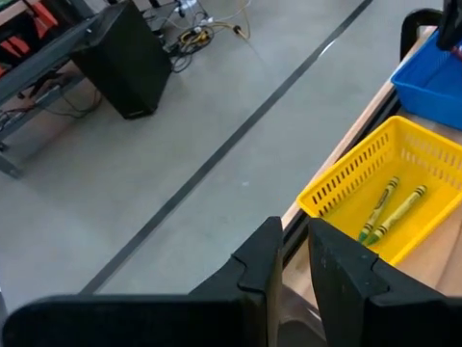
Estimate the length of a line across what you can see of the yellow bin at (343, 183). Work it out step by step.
Real size ≈ 11.7 cm
Edge pixels: (356, 144), (437, 226)
Size in pixels = √((437 − 356)² + (226 − 144)²) = 115 px
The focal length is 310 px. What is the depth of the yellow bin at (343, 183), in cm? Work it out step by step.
Depth = focal length × real size / size in pixels = 310 × 11.7 / 115 = 31.5 cm
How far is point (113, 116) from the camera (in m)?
2.37
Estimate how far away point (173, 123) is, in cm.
204.8
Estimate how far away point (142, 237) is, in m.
1.54
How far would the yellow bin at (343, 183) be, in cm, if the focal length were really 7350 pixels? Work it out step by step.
Depth = focal length × real size / size in pixels = 7350 × 11.7 / 115 = 747.8 cm
